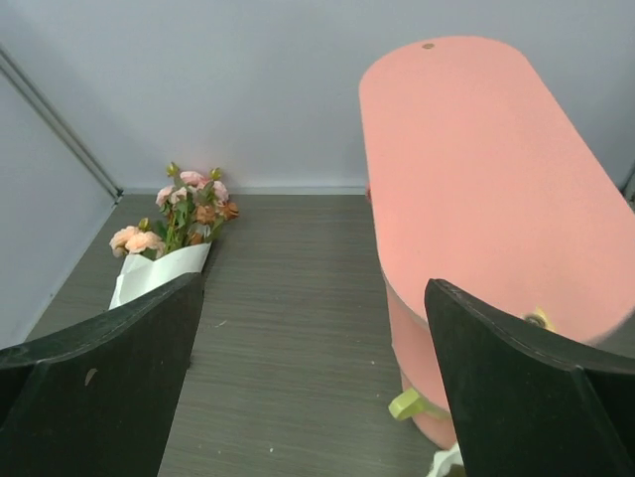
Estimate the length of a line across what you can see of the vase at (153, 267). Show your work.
True size ≈ 18.1 cm
Edge pixels: (116, 283), (209, 244)
Size in pixels = √((209 − 116)² + (283 − 244)²) = 101 px
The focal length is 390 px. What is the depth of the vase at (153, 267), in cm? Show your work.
Distance from the camera = focal length × true size / size in pixels = 390 × 18.1 / 101 = 69.9 cm
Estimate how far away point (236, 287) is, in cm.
74.9
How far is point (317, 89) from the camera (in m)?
0.700
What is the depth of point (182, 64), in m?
0.716
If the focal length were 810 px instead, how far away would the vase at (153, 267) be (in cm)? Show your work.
Distance from the camera = focal length × true size / size in pixels = 810 × 18.1 / 101 = 145.2 cm
